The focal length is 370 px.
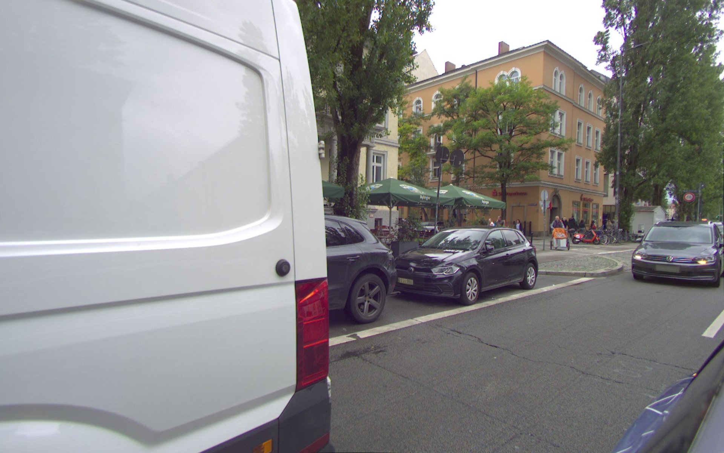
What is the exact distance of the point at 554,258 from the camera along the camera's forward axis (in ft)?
46.8

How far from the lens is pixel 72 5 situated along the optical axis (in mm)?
1103

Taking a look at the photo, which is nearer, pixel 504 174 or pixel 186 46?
pixel 186 46

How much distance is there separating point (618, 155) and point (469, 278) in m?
31.2

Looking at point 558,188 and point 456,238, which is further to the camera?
point 558,188

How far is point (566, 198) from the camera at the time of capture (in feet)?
122

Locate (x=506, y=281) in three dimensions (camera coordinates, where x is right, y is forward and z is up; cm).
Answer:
(312, 784, -119)

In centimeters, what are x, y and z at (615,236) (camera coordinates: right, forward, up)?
(1819, 2640, -100)

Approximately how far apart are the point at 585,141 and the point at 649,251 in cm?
3560

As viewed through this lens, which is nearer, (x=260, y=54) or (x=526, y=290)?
(x=260, y=54)

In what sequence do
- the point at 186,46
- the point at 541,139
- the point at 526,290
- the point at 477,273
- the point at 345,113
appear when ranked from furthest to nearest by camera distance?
the point at 541,139
the point at 526,290
the point at 477,273
the point at 345,113
the point at 186,46

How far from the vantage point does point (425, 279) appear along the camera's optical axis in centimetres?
684

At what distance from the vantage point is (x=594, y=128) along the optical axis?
41684mm

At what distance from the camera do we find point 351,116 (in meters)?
1.47

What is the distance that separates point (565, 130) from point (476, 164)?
1014 centimetres

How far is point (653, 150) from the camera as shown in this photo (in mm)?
29694

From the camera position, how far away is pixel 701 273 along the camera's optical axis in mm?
9129

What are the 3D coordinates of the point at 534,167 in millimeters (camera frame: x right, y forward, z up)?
(14812, 31198, 4371)

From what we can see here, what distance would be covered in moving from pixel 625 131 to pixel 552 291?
1225 inches

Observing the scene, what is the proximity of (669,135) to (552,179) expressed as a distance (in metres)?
8.95

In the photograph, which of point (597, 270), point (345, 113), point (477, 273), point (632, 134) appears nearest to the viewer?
point (345, 113)

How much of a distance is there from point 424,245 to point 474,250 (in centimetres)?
130

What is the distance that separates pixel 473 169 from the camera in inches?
1361
